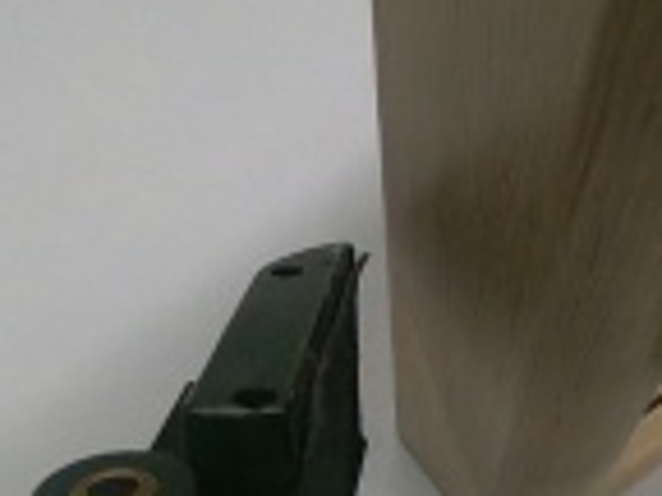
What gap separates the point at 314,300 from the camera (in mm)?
92

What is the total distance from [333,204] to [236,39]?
46 millimetres

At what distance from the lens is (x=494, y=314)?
0.273ft

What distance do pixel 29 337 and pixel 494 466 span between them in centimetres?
9.8

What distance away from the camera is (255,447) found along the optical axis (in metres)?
0.075

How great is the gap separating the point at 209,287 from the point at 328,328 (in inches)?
3.56

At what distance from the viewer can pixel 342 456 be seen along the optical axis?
91mm

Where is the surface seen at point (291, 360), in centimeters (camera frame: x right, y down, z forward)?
(-0.3, 0.9, 8.2)

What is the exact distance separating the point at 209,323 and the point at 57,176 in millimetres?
43

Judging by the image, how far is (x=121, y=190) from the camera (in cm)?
19.0

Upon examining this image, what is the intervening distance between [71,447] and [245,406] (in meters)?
0.095

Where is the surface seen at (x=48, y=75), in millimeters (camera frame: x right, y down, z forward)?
(-55, -34, 205)

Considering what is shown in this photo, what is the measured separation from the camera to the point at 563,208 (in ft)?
0.214

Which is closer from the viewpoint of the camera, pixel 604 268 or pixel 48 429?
pixel 604 268

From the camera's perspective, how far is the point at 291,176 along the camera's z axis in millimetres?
189

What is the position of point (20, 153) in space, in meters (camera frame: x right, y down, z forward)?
(-0.058, -0.018, 0.196)

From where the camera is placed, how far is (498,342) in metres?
0.085

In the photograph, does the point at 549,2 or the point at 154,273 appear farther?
the point at 154,273

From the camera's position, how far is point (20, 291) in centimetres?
18.0

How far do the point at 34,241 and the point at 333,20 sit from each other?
0.242 ft
